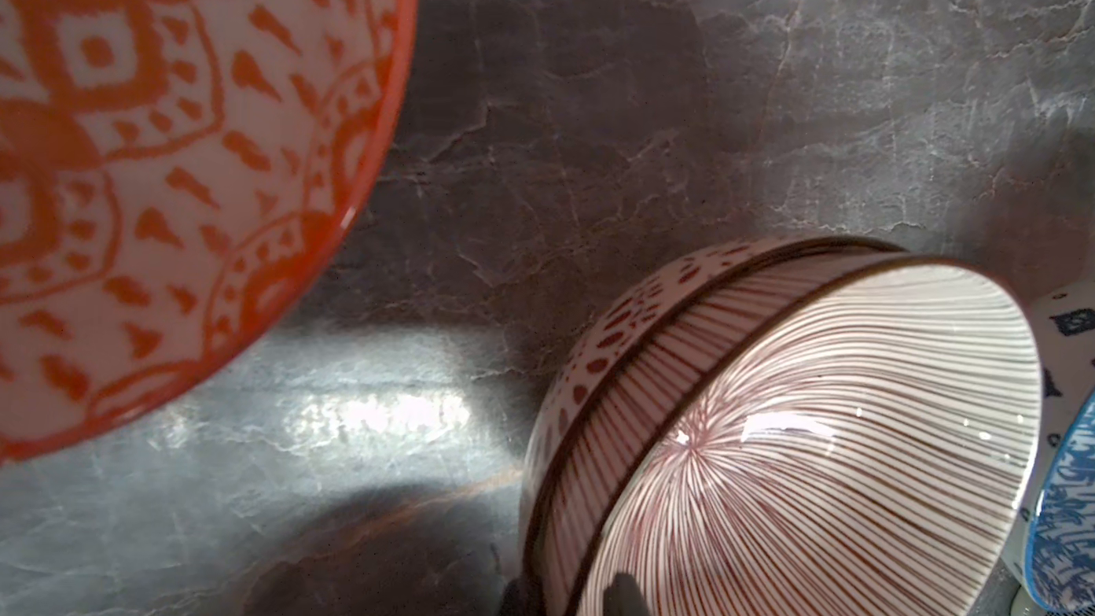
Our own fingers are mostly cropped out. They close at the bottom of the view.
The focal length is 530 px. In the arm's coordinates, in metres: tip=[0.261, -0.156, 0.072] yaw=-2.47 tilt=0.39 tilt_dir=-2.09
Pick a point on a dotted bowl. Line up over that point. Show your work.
Dotted bowl: at (638, 307)
Spot straight below the gripper: (494, 422)
Gap right in the picture ≈ 0.018 m
Gap up in the picture ≈ 0.046 m
Picture right, in the arm's axes = (cos(yaw), sin(yaw)) = (cos(-2.47), sin(-2.47)) = (-0.783, -0.622)
Picture up, in the arm's axes = (-sin(yaw), cos(yaw)) = (0.622, -0.783)
Move = gap right * picture right + gap up * picture up = 0.018 * (-0.783, -0.622) + 0.046 * (0.622, -0.783) = (0.015, -0.047) m
Target = tip + move = (0.261, -0.156) + (0.015, -0.047) = (0.276, -0.203) m
Length of the move = sqrt(0.015^2 + (-0.047)^2) = 0.049 m
Lined up already (within 0.02 m)? 0.049 >= 0.02, so no
